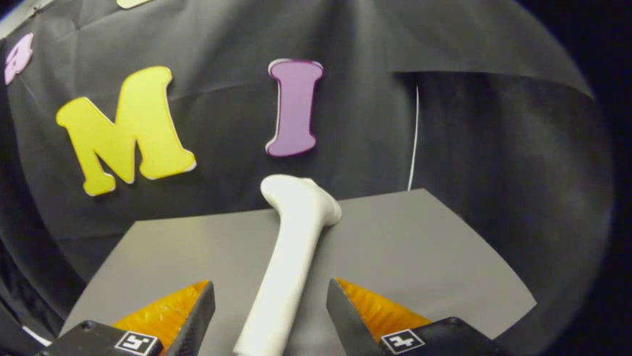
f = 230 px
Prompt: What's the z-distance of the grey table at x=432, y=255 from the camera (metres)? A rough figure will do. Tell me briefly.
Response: The z-distance from the camera to the grey table at x=432, y=255 is 0.21 m.

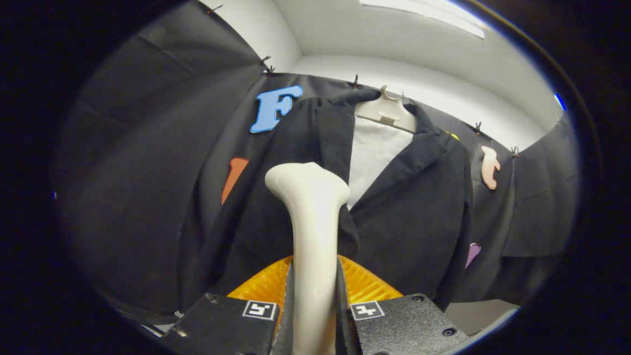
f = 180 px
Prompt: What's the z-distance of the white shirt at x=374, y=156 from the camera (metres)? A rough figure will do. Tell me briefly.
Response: The z-distance from the camera to the white shirt at x=374, y=156 is 0.25 m.

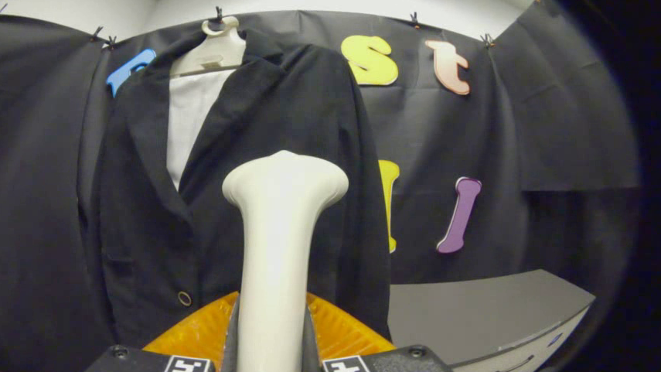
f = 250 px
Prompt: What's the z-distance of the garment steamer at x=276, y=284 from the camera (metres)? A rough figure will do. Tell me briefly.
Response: The z-distance from the camera to the garment steamer at x=276, y=284 is 0.11 m.

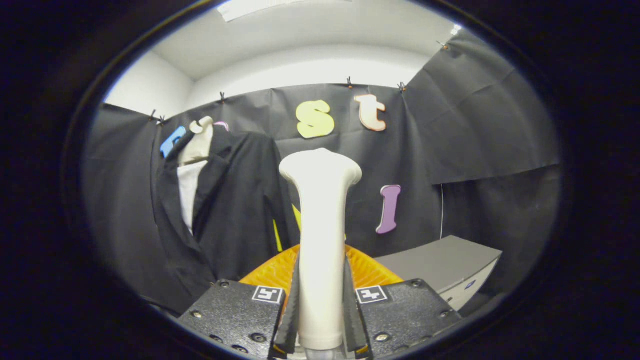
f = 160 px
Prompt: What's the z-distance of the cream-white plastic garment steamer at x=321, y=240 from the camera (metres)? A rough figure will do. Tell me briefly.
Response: The z-distance from the camera to the cream-white plastic garment steamer at x=321, y=240 is 0.11 m.

